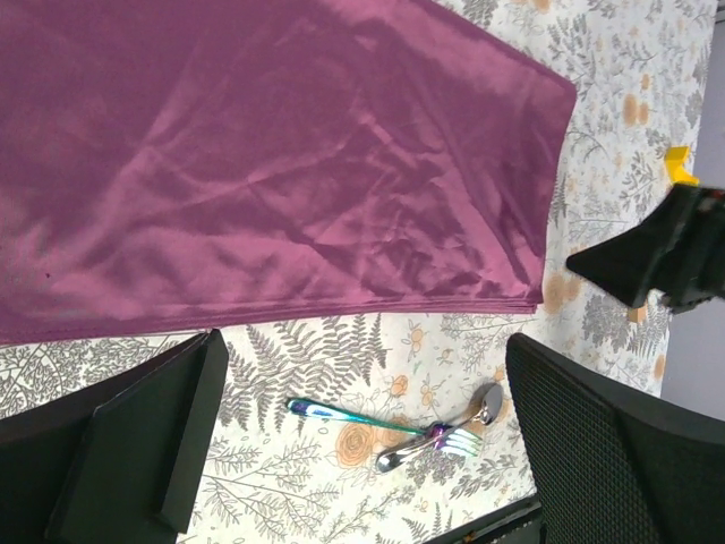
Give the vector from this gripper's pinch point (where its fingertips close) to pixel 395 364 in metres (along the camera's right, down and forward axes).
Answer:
(0.027, 0.055, 0.248)

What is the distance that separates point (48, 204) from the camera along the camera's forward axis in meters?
0.236

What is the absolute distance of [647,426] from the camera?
0.074 metres

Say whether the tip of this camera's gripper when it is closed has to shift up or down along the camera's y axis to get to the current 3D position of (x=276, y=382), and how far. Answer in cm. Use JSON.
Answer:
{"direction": "down", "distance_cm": 5.4}

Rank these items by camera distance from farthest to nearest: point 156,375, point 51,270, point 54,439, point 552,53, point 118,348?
1. point 552,53
2. point 118,348
3. point 51,270
4. point 156,375
5. point 54,439

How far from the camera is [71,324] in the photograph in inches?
9.79

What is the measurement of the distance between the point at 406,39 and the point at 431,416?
1.022 ft

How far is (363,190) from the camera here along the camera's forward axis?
13.94 inches

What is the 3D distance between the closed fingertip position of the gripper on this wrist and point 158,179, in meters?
0.176

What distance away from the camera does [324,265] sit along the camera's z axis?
1.121ft

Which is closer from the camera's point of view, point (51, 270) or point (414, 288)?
point (51, 270)

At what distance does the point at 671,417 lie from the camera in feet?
0.259

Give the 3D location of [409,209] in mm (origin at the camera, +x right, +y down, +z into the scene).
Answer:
(37, -49, 384)

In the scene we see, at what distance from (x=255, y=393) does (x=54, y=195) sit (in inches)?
6.44

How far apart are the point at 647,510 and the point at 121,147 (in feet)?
0.874

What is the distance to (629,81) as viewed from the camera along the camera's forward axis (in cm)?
59.3

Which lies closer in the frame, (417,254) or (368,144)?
(368,144)

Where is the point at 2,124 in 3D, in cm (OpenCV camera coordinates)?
(-16.3, -6.7, 22.2)

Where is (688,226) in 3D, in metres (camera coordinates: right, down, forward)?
(0.239, -0.034, 0.351)

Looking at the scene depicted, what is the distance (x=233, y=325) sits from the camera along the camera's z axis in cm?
30.5

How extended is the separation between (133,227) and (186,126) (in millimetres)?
63

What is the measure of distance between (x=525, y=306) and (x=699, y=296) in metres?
0.160

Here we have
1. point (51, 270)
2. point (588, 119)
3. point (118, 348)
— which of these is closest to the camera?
point (51, 270)

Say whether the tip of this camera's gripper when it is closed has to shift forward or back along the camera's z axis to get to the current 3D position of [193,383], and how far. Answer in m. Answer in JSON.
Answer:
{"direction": "back", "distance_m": 0.027}

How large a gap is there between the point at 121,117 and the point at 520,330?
0.408 m

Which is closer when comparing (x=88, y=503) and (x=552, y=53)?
(x=88, y=503)

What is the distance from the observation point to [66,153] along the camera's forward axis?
0.782ft
